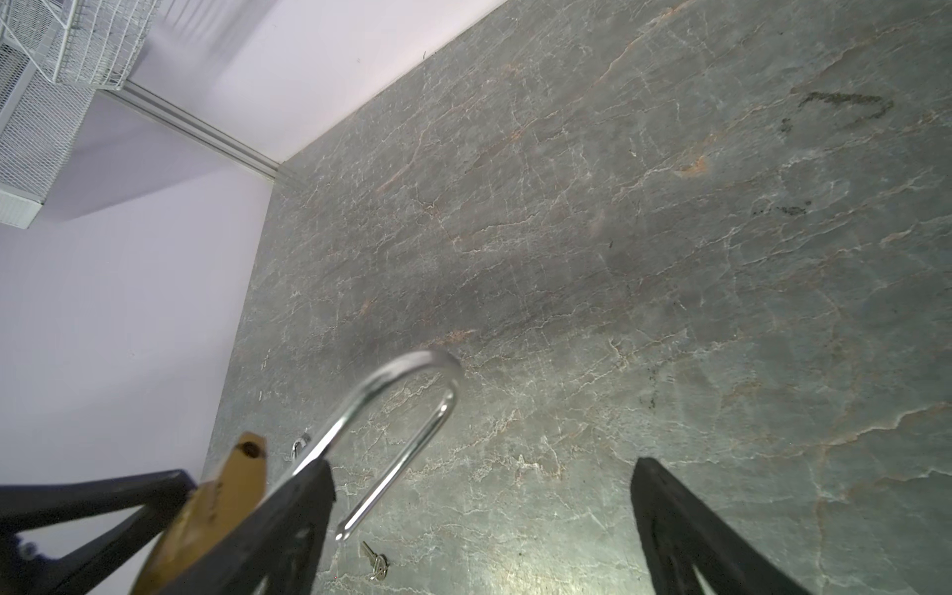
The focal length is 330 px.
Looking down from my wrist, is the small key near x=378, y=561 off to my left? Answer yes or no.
Yes
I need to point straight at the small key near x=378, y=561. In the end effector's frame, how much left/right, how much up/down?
Left 97 millimetres / down 278 millimetres
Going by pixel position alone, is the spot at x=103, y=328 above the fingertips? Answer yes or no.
Yes
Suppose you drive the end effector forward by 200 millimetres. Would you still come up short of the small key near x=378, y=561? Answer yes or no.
No
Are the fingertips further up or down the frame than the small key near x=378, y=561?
Up
